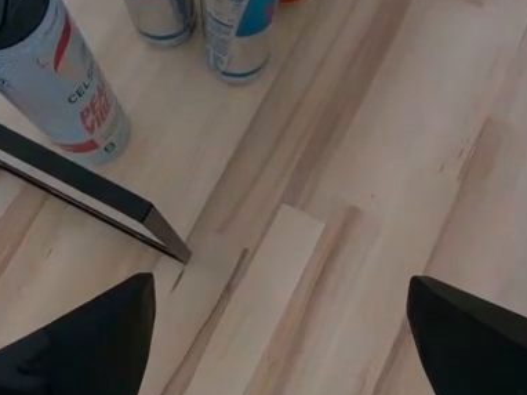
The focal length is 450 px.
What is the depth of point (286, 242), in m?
0.385
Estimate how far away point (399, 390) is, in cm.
36.3
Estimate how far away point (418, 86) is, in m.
0.420
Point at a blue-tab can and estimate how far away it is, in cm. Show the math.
Position in the image: (162, 31)
Endpoints: (127, 8), (192, 8)
Apparent span = 192 - 127 = 65 px
True span ~ 4.8 cm
Depth = focal length * true span / apparent span = 450 * 4.8 / 65 = 33.2 cm
